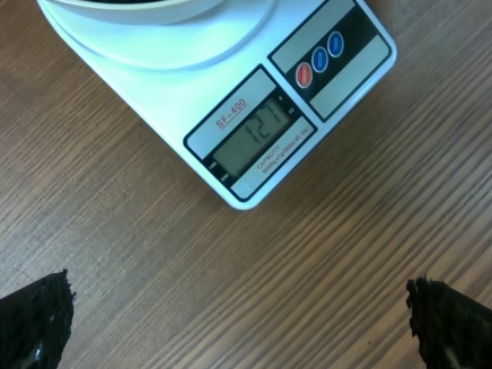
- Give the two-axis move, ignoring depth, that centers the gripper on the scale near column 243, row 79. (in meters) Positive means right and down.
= (-0.004, -0.022)
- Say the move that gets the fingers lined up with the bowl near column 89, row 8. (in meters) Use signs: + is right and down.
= (-0.058, -0.066)
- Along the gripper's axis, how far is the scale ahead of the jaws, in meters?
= 0.151
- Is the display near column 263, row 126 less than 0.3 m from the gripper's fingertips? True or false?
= true
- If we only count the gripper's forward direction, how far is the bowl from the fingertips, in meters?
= 0.073
